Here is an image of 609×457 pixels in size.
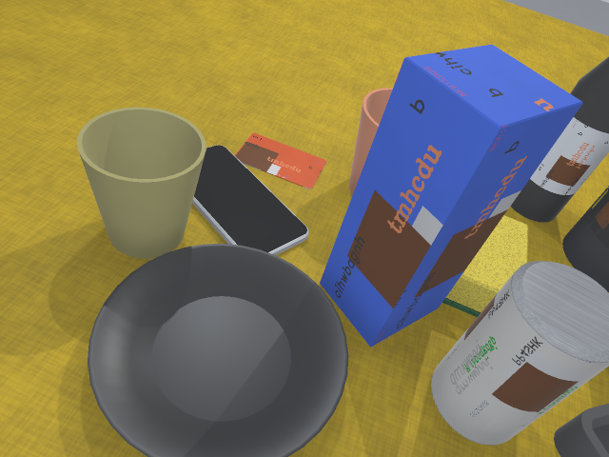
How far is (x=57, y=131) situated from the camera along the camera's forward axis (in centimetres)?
45.2

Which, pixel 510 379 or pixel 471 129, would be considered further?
pixel 510 379

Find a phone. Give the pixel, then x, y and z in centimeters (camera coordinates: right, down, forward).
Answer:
(244, 206), at (-5.4, -2.0, 42.3)

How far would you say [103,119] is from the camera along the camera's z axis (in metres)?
0.339

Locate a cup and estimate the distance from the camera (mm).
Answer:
(143, 153), 375 mm

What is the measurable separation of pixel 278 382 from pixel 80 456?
0.402 ft

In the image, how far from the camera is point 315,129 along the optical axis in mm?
545

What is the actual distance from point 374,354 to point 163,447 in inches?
6.34

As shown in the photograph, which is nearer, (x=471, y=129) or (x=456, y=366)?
(x=471, y=129)

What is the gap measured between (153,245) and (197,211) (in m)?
0.067

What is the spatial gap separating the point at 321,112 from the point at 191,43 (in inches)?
8.03

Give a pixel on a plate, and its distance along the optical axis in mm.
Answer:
[218, 355], 323 mm

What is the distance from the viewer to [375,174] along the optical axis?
0.297 metres

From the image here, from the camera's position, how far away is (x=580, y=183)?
1.567 feet

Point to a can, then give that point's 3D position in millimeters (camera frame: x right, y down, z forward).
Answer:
[523,352], at (118, 67, 256)

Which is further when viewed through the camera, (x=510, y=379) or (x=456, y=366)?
(x=456, y=366)

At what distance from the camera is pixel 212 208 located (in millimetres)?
412

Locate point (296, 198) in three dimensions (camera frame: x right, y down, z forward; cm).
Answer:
(-0.8, -2.9, 45.7)

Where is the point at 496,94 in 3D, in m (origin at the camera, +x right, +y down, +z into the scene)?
(0.097, -0.068, 0.243)

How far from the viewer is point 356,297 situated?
13.90 inches

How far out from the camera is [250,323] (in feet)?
1.136
